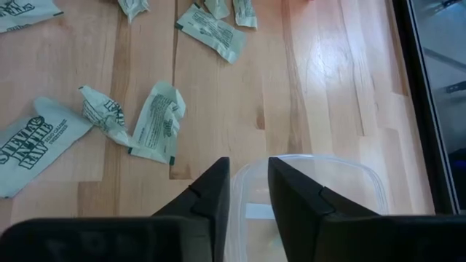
Q: The pale green-and-white packet near column 162, row 113 length?
A: 5.8 cm
Q: With the gripper opened to 5.3 cm, will the pale green-and-white packet near column 162, row 113 fit between the fingers?
A: Yes
Q: Can you tell how far the pale green-and-white packet near column 162, row 113 is from the camera?
A: 17.5 cm
